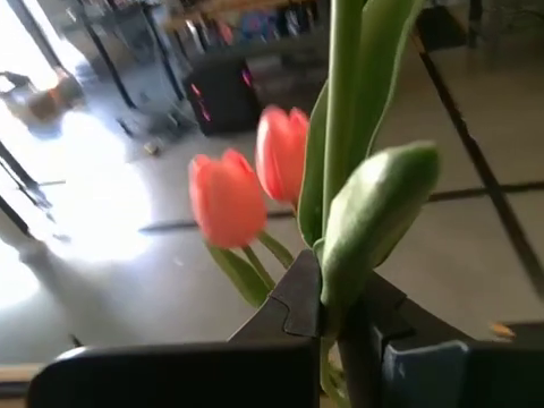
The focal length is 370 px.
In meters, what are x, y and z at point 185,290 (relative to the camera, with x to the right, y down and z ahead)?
(-0.408, 0.413, 1.789)

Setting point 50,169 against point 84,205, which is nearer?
point 84,205

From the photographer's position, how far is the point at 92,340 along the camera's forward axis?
1.698m

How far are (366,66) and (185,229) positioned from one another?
2146mm

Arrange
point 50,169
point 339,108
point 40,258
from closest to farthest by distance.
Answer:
point 339,108, point 40,258, point 50,169

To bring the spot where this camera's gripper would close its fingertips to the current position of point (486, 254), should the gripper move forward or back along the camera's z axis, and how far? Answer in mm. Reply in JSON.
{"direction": "forward", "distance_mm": 1381}

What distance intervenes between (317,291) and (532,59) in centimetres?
352.9

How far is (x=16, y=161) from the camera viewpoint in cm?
292.9

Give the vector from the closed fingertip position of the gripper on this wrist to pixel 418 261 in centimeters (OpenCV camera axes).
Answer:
(62.3, 23.1, 145.1)

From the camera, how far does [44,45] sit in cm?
407.1

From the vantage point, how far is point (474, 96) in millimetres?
2505

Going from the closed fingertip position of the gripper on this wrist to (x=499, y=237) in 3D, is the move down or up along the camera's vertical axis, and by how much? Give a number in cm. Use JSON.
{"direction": "down", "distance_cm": 12.9}

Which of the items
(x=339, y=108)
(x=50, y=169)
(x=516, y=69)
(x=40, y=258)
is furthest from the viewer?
(x=50, y=169)

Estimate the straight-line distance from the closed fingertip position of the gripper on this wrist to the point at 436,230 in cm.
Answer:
173.1

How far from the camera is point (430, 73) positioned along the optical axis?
2983mm

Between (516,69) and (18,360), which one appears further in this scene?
(516,69)

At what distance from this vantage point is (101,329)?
173.7cm

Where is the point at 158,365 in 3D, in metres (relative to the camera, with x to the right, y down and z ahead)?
(-0.011, 0.015, 0.035)

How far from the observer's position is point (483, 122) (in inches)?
87.97

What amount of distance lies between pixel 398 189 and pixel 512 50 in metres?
3.709

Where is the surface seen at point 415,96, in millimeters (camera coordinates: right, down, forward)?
(1093, -815, 2715)

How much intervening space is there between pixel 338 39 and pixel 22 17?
16.033ft

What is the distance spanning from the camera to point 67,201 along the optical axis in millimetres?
2770

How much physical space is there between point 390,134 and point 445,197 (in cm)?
73.6

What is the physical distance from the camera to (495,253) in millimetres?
1477

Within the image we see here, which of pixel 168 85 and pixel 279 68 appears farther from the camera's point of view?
pixel 168 85

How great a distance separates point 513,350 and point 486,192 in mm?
2028
